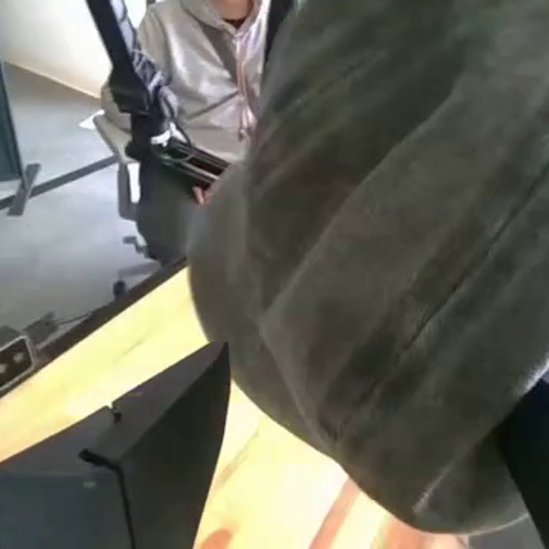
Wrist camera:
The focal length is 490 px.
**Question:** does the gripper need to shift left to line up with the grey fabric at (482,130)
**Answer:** No.

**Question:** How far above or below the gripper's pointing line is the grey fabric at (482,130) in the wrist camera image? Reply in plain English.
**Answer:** The vertical component of the grey fabric at (482,130)'s offset from the gripper axis, in the wrist image, is 4.9 centimetres up.

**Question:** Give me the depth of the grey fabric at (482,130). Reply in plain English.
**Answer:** Looking through the camera, the grey fabric at (482,130) is about 8.4 centimetres away.

